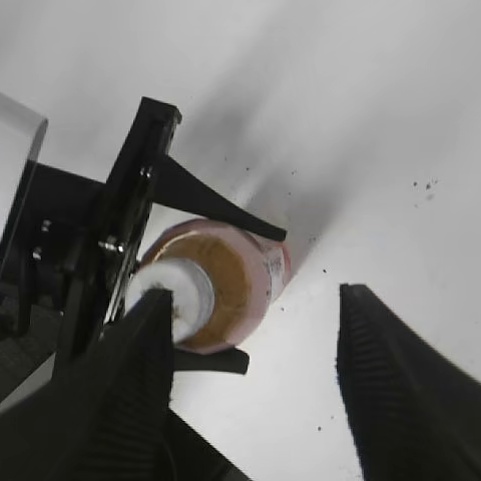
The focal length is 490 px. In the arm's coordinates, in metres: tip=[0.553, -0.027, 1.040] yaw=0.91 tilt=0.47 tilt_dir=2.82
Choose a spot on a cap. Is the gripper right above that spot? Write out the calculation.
Cap: at (183, 286)
Going straight down, the gripper lands at: (306, 259)
Error right in the image ≈ -0.033 m
Error up in the image ≈ 0.003 m
Image right, in the arm's axes = (cos(yaw), sin(yaw)) = (cos(0.91), sin(0.91)) = (0.614, 0.790)
Image up, in the arm's axes = (-sin(yaw), cos(yaw)) = (-0.790, 0.614)
Move = error right × image right + error up × image up = -0.033 × (0.614, 0.790) + 0.003 × (-0.790, 0.614) = (-0.023, -0.024) m
New position = tip + move = (0.553, -0.027) + (-0.023, -0.024) = (0.530, -0.051) m
Length of the move = √((-0.023)² + (-0.024)²) = 0.033 m
Lined up (within 0.02 m)? 0.033 ≥ 0.02, so no
